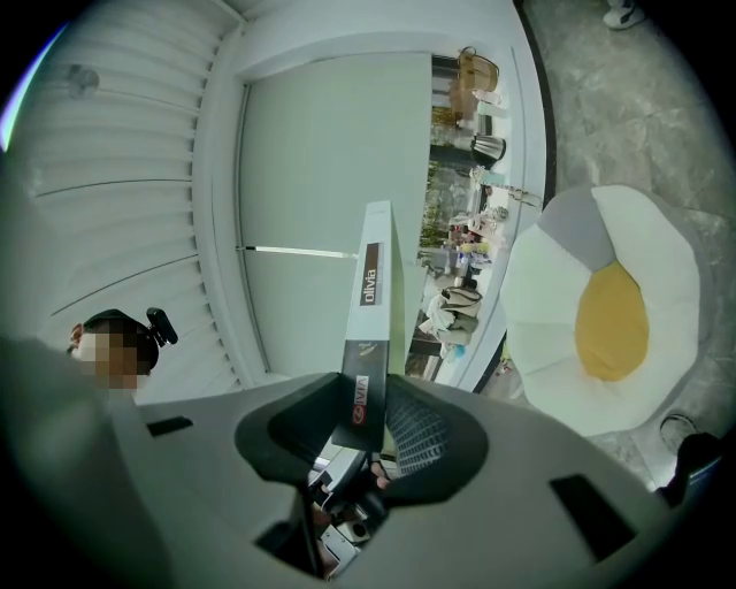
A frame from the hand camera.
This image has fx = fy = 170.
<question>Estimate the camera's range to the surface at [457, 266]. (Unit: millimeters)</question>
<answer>1552 mm</answer>
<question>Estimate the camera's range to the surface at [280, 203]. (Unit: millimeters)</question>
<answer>1272 mm</answer>
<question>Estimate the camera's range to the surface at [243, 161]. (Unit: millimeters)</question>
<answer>1174 mm</answer>
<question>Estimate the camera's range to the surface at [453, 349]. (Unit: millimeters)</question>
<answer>1296 mm</answer>
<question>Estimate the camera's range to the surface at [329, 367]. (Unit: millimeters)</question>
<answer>1847 mm</answer>
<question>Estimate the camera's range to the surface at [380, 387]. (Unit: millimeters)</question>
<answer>100 mm</answer>
